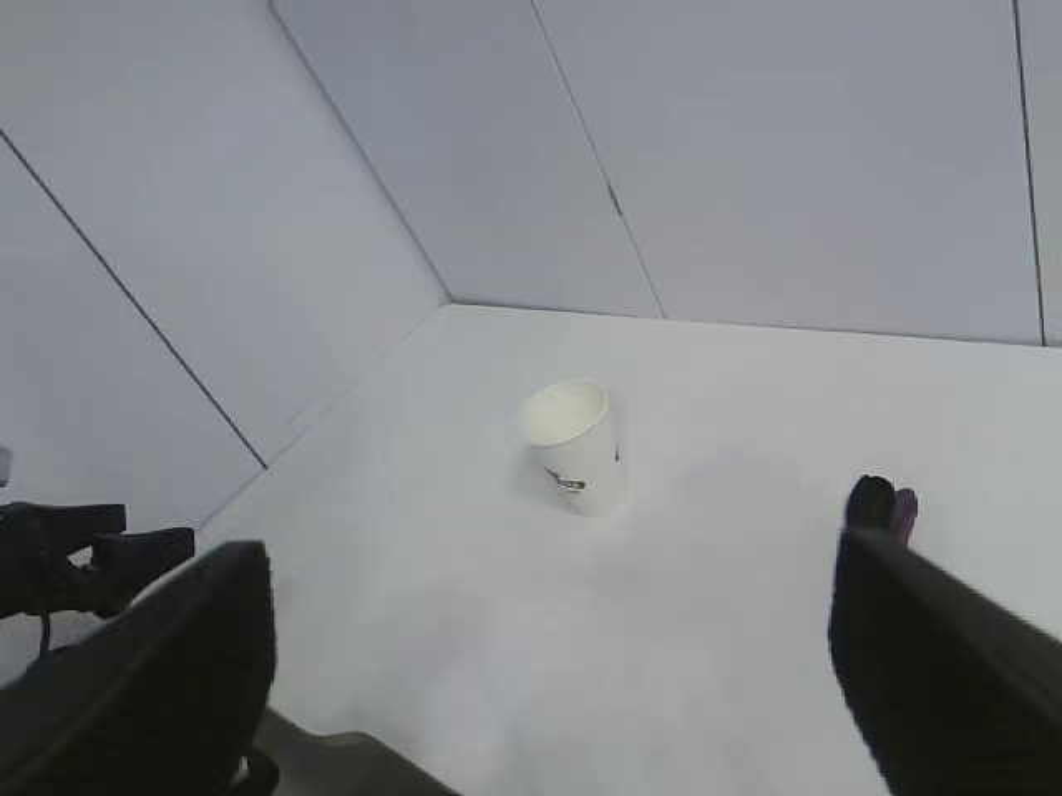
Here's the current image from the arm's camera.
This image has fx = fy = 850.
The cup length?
about 4.7 inches

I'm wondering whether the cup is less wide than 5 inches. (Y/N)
Y

